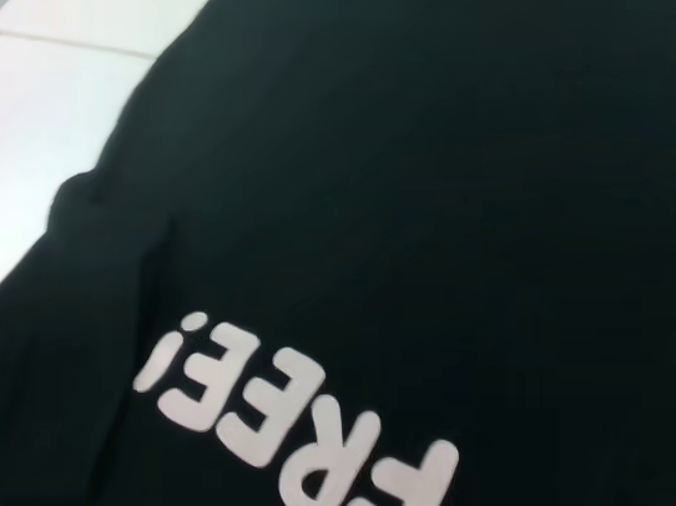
the spot at pixel (x=21, y=231) z distance from camera	504 millimeters
closer to viewer the spot at pixel (x=289, y=482) vs the spot at pixel (x=641, y=460)	the spot at pixel (x=641, y=460)
depth to the spot at pixel (x=490, y=192)	372 millimeters
the spot at pixel (x=288, y=431) range from camera	337 millimeters
lens-to-spot at pixel (x=5, y=145) distance	578 millimeters
